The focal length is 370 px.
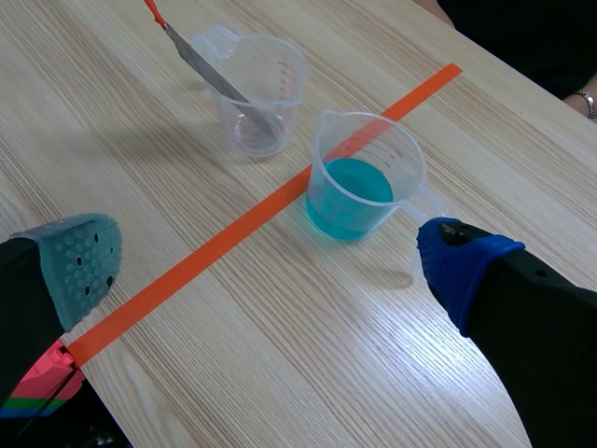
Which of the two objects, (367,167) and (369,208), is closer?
(369,208)

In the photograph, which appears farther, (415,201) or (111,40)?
(111,40)

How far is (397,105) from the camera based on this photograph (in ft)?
1.47

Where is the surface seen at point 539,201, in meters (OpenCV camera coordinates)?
(0.265, -0.024, 0.405)

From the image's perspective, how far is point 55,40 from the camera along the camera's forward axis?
1.444ft

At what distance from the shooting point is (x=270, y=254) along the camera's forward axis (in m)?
0.34

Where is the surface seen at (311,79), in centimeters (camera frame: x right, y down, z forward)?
(0.9, -17.8, 45.4)

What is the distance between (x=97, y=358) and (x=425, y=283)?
0.29 metres

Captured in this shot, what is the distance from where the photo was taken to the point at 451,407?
300mm

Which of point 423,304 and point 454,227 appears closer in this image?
point 454,227

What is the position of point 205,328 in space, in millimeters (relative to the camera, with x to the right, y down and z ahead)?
(-83, 90, 309)

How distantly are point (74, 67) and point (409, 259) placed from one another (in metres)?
0.44

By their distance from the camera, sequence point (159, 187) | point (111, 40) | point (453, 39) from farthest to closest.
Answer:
point (453, 39), point (111, 40), point (159, 187)

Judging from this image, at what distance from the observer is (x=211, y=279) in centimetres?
32.8

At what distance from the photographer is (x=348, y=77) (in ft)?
1.51

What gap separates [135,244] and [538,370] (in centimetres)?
33.4

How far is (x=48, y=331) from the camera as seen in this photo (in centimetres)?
8.6

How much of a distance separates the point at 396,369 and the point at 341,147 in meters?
0.20

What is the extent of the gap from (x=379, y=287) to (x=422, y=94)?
26.4 cm

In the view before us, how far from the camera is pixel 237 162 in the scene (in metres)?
0.39

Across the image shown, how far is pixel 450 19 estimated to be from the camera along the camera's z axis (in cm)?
64.2

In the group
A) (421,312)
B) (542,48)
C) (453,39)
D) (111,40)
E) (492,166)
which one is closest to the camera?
(421,312)

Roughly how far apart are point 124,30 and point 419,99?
1.263ft
